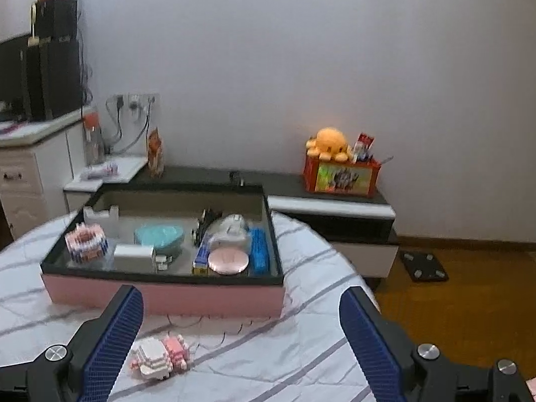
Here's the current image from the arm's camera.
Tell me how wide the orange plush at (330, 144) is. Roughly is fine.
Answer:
8 in
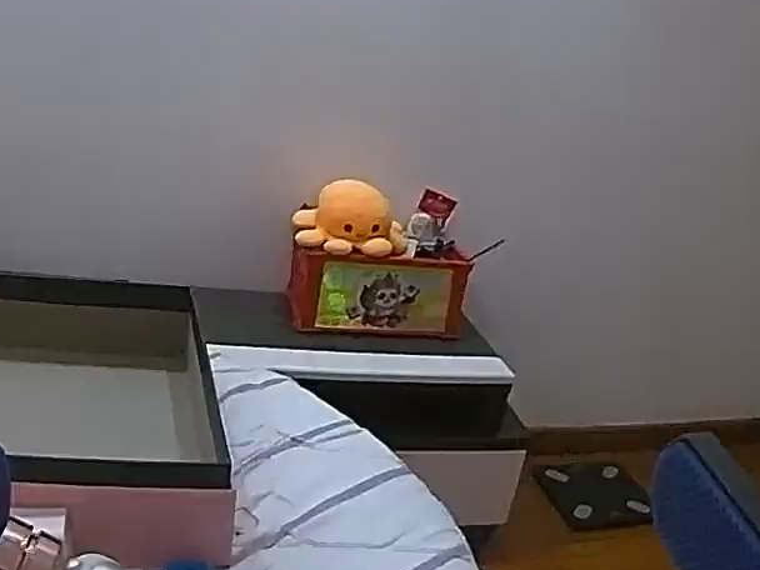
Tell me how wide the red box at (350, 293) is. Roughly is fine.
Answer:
6 in
